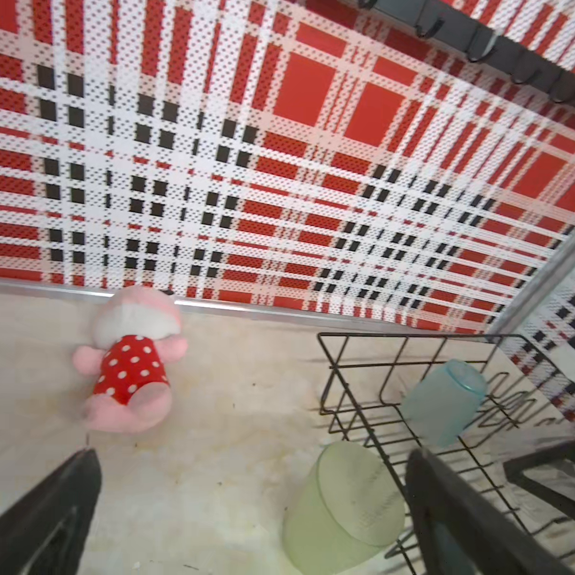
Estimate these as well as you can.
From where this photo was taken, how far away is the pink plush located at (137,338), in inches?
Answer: roughly 15.2 inches
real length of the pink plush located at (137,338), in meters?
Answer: roughly 0.162 meters
